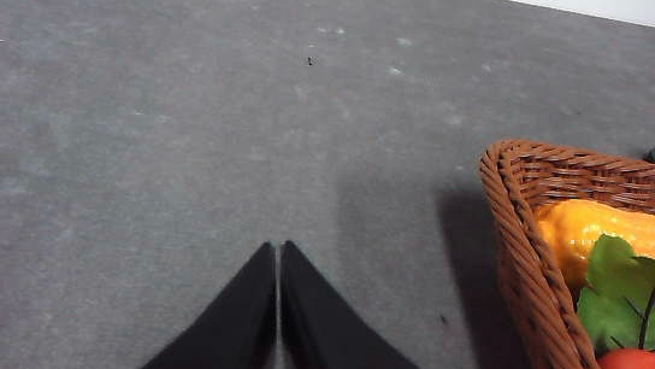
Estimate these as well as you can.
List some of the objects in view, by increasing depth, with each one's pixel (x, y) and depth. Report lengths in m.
green leaf: [621, 282], 0.221 m
yellow bell pepper: [572, 228], 0.255 m

